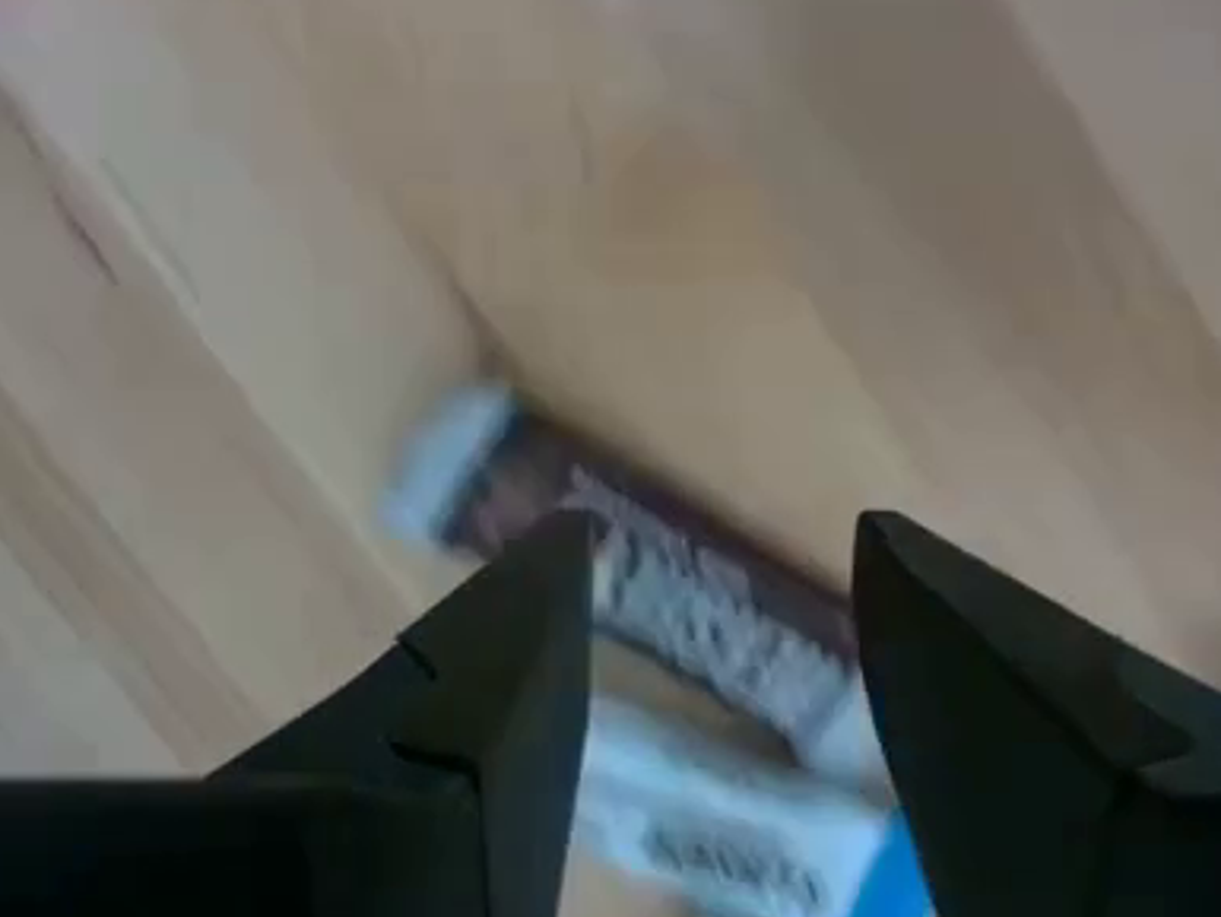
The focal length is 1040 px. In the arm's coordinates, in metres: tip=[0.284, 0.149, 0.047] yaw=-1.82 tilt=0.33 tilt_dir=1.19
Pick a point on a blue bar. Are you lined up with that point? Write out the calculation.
Blue bar: pixel (759, 851)
Where the gripper would land: (828, 420)
Gap right in the image ≈ -0.005 m
Gap up in the image ≈ -0.073 m
Image right, in the arm's axes = (cos(yaw), sin(yaw)) = (cos(-1.82), sin(-1.82)) = (-0.247, -0.969)
Image up, in the arm's axes = (-sin(yaw), cos(yaw)) = (0.969, -0.247)
Move = gap right · image right + gap up · image up = -0.005 · (-0.247, -0.969) + (-0.073) · (0.969, -0.247) = (-0.070, 0.023) m
New position = tip + move = (0.284, 0.149) + (-0.070, 0.023) = (0.214, 0.172) m
Distance to move = √((-0.070)² + 0.023²) = 0.074 m
Lined up (within 0.02 m)? 0.074 ≥ 0.02, so no
